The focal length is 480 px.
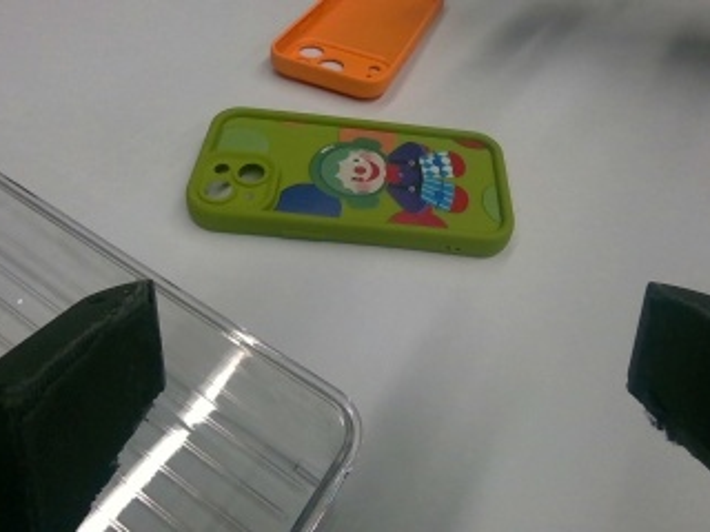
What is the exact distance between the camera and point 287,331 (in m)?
0.194

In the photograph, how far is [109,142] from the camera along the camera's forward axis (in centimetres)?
24.8

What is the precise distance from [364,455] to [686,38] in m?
0.397

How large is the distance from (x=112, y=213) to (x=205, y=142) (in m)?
0.055

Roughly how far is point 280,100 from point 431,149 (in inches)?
3.74

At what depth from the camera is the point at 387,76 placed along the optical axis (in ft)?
0.929

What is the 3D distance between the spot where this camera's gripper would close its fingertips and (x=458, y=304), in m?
0.102

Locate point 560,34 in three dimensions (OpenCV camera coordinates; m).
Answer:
(0.151, -0.170, 0.351)

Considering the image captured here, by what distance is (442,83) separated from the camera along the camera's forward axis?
0.302 metres

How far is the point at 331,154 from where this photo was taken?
0.240 metres

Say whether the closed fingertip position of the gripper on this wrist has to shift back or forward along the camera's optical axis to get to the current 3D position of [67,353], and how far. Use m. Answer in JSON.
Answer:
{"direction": "back", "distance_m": 0.051}

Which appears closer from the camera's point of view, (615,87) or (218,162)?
(218,162)

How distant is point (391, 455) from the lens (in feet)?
0.558

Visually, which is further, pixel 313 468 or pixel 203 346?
pixel 203 346

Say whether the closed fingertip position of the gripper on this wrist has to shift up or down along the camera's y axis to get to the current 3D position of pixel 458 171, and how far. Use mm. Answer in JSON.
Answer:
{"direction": "up", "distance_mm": 55}

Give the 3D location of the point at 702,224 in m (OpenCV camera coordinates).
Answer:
(0.182, -0.022, 0.251)

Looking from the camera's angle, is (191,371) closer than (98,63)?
Yes

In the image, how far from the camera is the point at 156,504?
0.505 feet

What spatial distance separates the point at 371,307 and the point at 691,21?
0.380 m

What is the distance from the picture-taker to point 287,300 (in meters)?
0.202

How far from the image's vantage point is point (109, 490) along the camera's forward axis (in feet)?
0.507

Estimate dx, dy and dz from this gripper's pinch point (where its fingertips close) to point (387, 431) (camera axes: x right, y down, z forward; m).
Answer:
(0.003, 0.053, 0.062)

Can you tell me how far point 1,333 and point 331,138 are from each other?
0.167 m

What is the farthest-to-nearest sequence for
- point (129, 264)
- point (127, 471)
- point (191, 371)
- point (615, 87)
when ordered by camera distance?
point (615, 87) > point (129, 264) > point (191, 371) > point (127, 471)

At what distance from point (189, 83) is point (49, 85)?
0.077 meters

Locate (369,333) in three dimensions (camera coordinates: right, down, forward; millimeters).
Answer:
(6, 28, 197)

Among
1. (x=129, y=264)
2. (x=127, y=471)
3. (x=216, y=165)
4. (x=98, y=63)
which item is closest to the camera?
(x=127, y=471)
